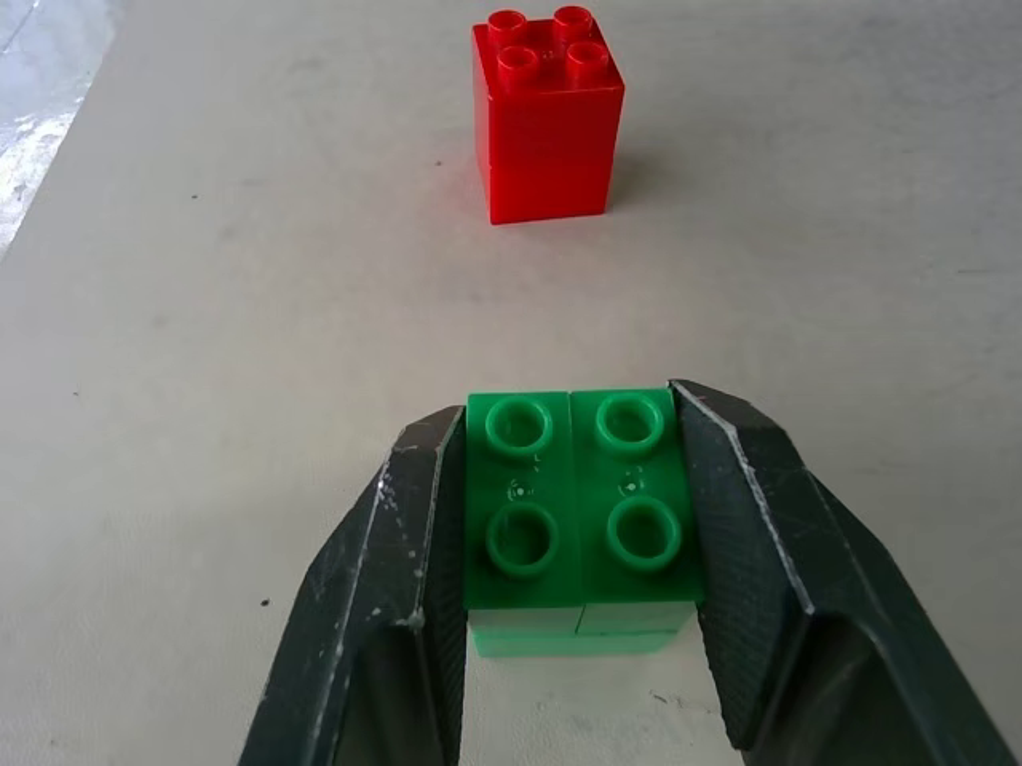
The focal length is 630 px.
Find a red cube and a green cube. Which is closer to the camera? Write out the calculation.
Red cube: pixel (543, 118), depth ≈ 14.3 cm
Green cube: pixel (577, 506), depth ≈ 8.7 cm
Depths: 8.7 < 14.3
Answer: green cube
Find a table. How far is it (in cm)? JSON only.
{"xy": [240, 319], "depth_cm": 14.7}
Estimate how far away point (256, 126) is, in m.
0.187
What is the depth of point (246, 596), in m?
0.111
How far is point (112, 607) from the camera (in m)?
0.112
